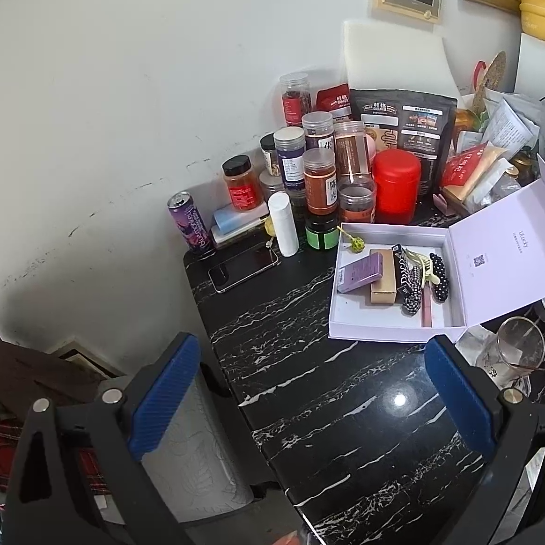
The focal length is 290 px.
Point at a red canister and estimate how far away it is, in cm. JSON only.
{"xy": [395, 167], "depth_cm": 52.3}
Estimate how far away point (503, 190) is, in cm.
47.4
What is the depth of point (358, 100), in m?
0.570
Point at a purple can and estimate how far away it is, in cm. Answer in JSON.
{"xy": [182, 208], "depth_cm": 53.6}
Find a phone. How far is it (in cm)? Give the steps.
Pixel: (260, 258)
Endpoints: (212, 282), (273, 250)
Size in the image = √((273 − 212)² + (282 − 250)²) = 69 px
Physical size ≈ 14.6 cm
Distance = focal length × physical size / size in the image = 290 × 14.6 / 69 = 61.4 cm
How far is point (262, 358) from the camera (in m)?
0.457
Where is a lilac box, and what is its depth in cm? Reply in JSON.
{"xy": [530, 246], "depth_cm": 35.8}
